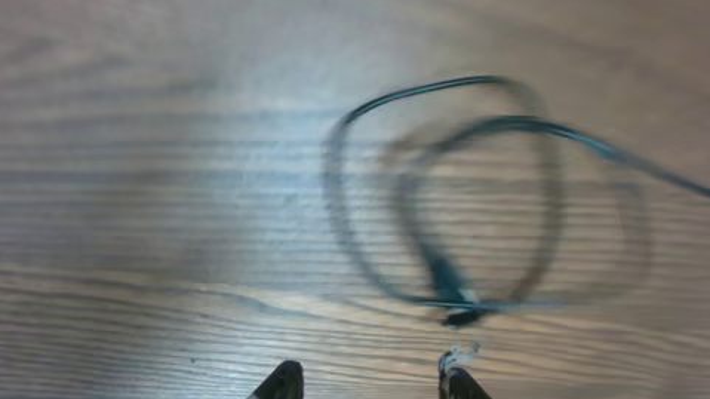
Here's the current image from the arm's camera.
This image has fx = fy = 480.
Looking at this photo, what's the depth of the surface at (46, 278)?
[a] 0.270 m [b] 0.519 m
a
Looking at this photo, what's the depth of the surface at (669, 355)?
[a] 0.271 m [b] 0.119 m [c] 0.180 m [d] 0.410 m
d
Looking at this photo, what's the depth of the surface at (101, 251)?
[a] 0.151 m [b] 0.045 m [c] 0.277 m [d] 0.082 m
c
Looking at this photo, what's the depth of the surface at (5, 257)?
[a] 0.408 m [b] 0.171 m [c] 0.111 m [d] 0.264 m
d
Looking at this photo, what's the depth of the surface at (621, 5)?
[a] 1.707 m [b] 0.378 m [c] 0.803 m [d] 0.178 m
b
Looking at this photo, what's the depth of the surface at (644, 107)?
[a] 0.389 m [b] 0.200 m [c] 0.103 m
a
